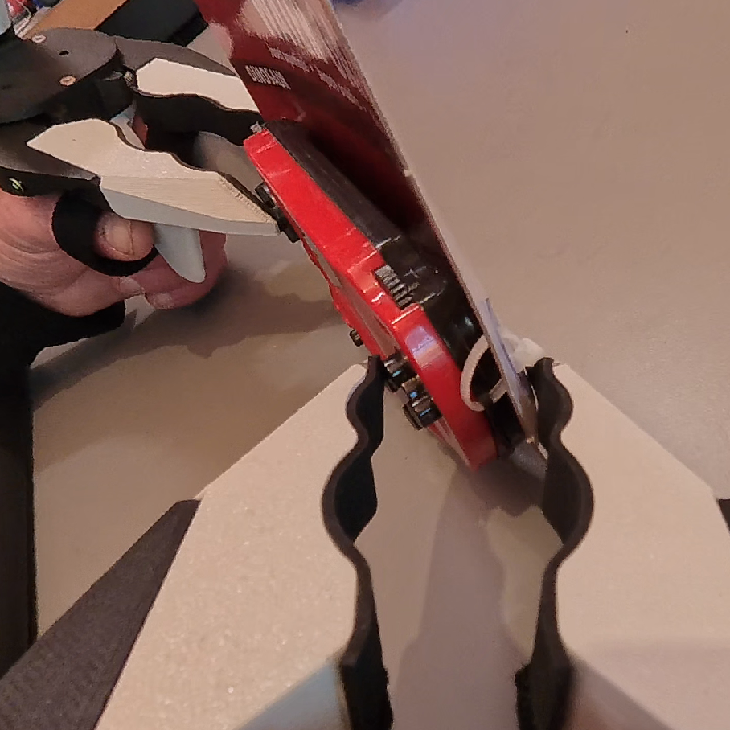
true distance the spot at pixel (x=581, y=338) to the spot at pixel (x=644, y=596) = 15 cm.
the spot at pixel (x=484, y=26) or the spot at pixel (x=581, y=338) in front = The spot at pixel (x=581, y=338).
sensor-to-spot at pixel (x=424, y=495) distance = 21 cm.
